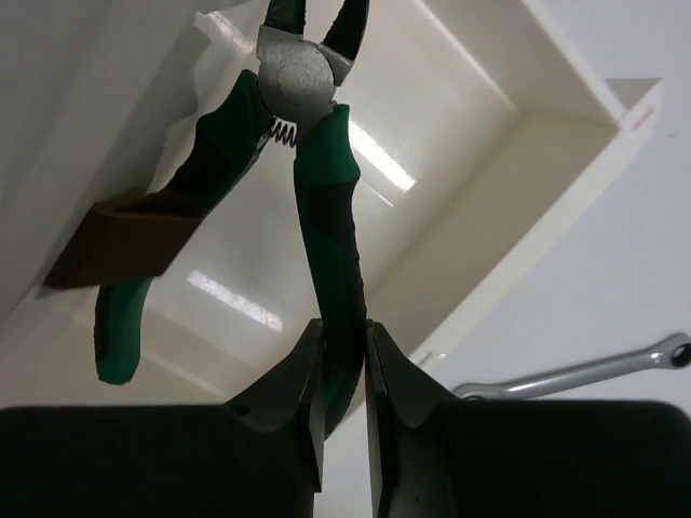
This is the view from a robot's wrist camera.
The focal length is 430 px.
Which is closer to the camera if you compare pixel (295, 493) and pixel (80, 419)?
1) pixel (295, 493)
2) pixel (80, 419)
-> 2
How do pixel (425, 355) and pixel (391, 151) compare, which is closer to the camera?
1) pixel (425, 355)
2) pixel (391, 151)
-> 1
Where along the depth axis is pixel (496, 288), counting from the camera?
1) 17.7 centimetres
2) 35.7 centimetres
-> 1
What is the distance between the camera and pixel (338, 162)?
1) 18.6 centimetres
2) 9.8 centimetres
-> 2
